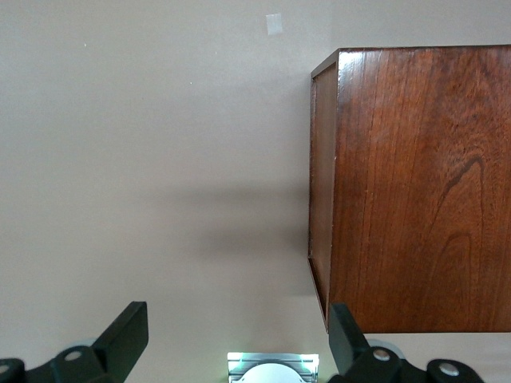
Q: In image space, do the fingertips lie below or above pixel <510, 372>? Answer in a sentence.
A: The fingertips appear above pixel <510, 372> in the photo.
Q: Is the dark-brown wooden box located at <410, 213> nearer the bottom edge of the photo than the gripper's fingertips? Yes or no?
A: No.
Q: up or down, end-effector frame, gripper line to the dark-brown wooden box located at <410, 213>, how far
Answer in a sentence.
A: Viewed through the wrist-mounted camera, the dark-brown wooden box located at <410, 213> is displaced vertically from the gripper's boresight by 0.9 in up.
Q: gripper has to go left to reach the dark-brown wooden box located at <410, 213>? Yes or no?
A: No.
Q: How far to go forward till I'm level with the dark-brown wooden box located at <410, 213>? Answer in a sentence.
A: The forward offset of the dark-brown wooden box located at <410, 213> from the gripper's fingertips along the gripper's pointing direction is 7.7 in.
